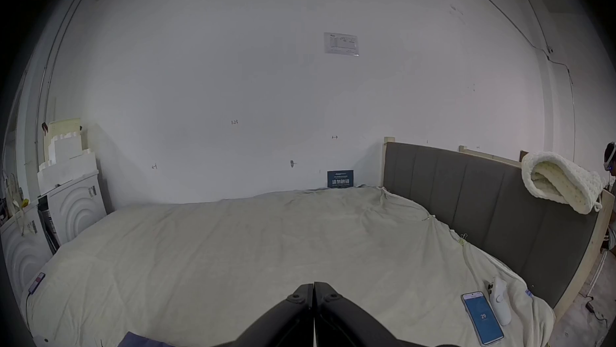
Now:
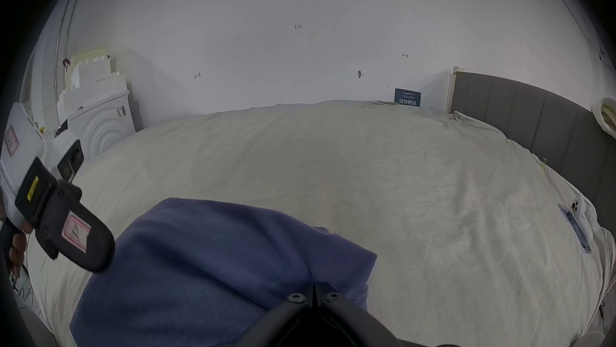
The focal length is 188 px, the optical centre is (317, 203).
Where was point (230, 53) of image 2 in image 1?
[179, 147]
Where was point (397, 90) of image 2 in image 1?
[329, 173]
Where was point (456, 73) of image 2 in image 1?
[386, 144]
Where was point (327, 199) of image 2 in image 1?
[212, 335]
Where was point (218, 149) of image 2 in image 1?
[161, 277]
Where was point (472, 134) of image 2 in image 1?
[385, 222]
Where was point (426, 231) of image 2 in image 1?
out of view
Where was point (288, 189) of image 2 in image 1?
[194, 326]
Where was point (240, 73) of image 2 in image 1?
[189, 167]
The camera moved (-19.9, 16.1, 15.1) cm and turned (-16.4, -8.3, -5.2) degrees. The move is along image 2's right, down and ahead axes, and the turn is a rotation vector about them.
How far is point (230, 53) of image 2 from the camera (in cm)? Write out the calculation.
In image 1: (179, 147)
Lens distortion: too large to triangulate
Depth by eye ≈ 78.3 cm
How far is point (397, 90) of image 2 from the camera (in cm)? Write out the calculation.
In image 1: (329, 173)
Lens distortion: too large to triangulate
Depth by eye ≈ 92.6 cm
